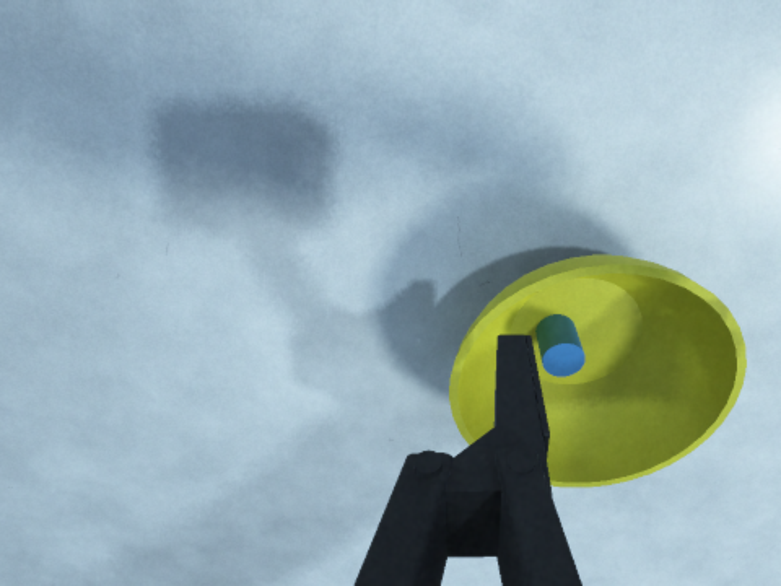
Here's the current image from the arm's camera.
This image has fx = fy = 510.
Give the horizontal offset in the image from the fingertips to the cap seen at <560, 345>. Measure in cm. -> 1.5 centimetres to the left, roughly.
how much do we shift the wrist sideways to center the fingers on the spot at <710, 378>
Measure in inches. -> Just about 1.5 inches to the right.
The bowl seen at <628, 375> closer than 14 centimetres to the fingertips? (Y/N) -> Y
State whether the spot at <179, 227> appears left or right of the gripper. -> Left, I think.
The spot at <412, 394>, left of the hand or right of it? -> For the spot at <412, 394>, it's left.
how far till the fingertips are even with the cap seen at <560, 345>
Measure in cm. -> About 5.0 centimetres, forward only.
